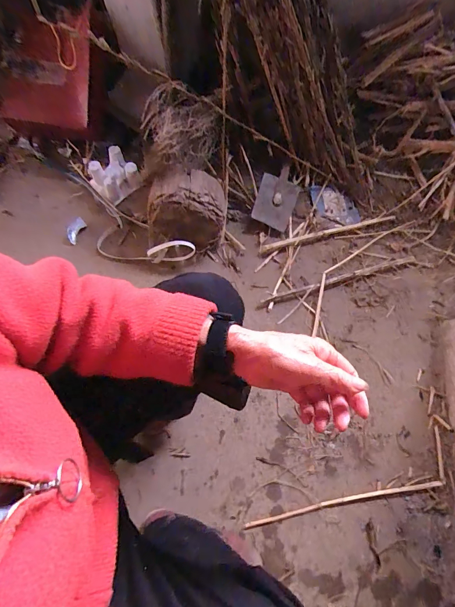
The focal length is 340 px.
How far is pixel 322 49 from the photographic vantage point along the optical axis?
2.857 feet

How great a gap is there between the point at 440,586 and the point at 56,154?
138.1cm

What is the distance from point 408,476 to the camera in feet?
2.312

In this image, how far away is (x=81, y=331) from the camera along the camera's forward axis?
0.339 m

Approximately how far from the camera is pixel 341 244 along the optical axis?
90.7 cm

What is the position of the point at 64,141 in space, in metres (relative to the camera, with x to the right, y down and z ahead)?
(-0.476, -0.473, 0.979)

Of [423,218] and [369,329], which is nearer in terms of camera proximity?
[369,329]

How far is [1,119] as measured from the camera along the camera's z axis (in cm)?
100.8

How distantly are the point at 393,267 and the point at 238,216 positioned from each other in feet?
1.404

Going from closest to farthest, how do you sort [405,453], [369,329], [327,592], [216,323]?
[216,323] < [327,592] < [405,453] < [369,329]

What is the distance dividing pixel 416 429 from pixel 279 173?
728 mm

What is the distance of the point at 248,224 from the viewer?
0.915 m

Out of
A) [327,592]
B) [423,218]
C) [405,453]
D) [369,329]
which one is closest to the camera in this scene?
[327,592]

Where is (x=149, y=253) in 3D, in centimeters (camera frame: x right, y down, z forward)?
(-20.1, -12.8, 86.0)

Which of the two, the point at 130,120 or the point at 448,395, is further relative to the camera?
the point at 130,120

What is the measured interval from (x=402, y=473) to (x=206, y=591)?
1.705ft

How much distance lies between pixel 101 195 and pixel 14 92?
1.492 feet

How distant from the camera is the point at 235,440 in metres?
0.734

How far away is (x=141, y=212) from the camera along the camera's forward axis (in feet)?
3.009

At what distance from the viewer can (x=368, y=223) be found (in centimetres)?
92.4

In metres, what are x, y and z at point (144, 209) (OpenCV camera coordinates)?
(-0.228, -0.257, 0.917)

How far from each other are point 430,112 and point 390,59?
191 millimetres

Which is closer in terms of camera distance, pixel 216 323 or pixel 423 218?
pixel 216 323
